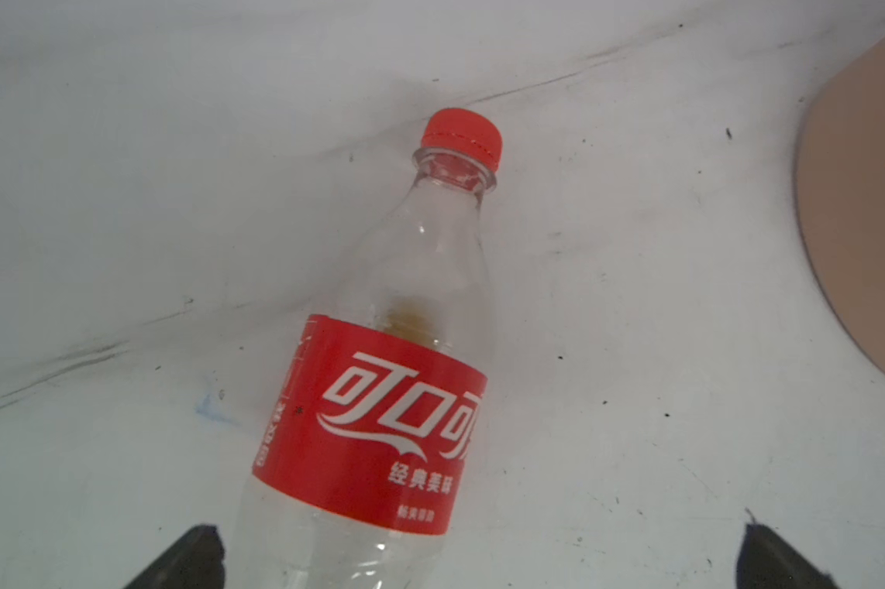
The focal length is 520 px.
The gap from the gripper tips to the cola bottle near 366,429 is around 2 in.
